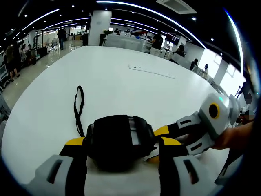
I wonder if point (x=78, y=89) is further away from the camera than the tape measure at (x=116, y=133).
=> Yes.
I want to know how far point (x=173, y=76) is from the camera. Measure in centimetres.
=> 49.5
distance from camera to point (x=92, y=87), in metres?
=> 0.240
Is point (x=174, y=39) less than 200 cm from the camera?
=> No.
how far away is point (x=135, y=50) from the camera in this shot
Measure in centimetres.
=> 89.0
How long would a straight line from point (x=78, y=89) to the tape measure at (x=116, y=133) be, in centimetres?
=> 20.9
